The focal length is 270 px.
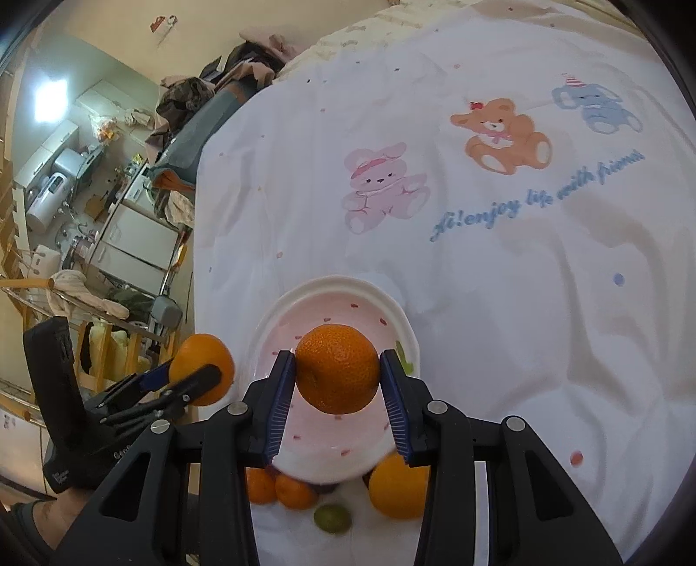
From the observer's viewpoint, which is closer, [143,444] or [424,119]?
[143,444]

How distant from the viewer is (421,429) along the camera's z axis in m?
0.07

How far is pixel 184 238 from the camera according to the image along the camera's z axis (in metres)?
2.31

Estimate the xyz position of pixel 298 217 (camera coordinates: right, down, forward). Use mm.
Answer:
(-54, -100, 361)

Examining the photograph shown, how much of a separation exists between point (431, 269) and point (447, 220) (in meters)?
0.05

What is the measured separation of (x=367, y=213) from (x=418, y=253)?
0.293 feet

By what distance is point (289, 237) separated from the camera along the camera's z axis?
35.4cm

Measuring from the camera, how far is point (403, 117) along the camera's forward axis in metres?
0.33

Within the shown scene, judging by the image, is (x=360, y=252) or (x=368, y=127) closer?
(x=360, y=252)

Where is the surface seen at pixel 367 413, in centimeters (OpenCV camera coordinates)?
(2.7, 10.8, 21.8)

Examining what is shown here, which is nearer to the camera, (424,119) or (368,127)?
(424,119)

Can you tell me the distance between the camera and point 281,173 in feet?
1.42

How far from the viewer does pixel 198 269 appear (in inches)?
17.52

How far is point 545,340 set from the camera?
14.9cm

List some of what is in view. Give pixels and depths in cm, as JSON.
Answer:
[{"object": "mandarin", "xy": [337, 375], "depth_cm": 10.9}, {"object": "lime", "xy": [333, 518], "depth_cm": 16.5}]

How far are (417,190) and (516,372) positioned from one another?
20.7 cm

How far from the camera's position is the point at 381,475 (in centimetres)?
15.0

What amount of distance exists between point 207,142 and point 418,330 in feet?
1.95
